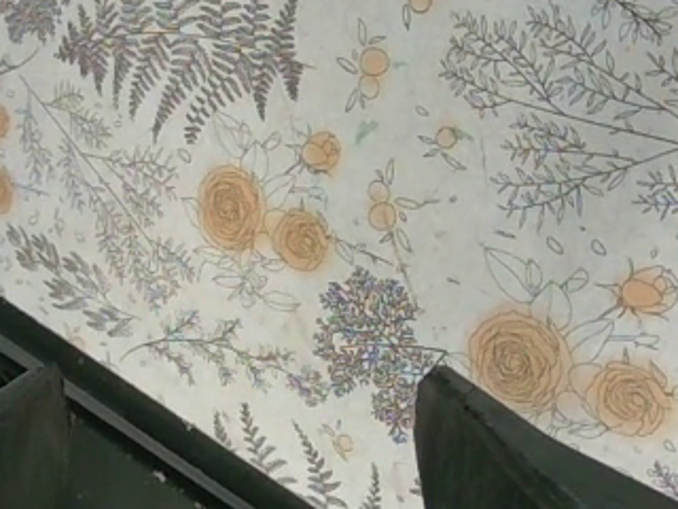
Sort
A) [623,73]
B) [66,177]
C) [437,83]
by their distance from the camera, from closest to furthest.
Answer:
1. [623,73]
2. [437,83]
3. [66,177]

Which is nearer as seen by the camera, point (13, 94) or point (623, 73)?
point (623, 73)

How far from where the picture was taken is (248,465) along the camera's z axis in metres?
0.44

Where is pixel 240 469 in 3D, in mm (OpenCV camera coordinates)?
(-49, 105, 445)

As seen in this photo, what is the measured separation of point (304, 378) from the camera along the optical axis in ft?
1.34

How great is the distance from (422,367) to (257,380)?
0.287 ft

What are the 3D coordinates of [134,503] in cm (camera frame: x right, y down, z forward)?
(-11.1, 13.5, 48.5)

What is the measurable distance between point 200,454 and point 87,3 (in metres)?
0.23

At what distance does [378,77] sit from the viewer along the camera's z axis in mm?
367

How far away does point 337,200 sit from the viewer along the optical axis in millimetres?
386

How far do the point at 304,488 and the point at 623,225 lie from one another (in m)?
0.19

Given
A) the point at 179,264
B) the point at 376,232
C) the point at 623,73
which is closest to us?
the point at 623,73

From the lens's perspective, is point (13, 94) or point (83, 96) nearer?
point (83, 96)

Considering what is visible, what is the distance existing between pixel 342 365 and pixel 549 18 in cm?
16.4

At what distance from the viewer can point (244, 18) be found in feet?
1.31

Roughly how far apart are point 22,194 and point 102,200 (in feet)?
0.22

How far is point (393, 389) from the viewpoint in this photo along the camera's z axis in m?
0.39

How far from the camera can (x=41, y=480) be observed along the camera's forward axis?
0.410 feet

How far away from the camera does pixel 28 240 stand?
0.50m

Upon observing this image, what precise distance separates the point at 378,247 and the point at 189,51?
0.13 meters

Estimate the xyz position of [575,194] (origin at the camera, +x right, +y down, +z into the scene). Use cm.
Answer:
(8.2, -2.1, 33.1)

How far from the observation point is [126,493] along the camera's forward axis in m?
0.49

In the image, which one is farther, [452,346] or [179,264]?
[179,264]
